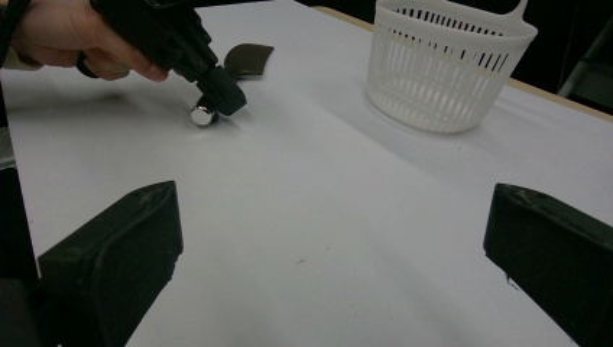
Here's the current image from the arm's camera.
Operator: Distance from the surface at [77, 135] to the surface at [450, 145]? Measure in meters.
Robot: About 0.329m
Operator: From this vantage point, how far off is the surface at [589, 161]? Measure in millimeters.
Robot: About 285mm
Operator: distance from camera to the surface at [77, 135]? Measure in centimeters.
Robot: About 26.5cm
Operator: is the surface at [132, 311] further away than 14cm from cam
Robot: No
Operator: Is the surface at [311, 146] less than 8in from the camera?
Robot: No
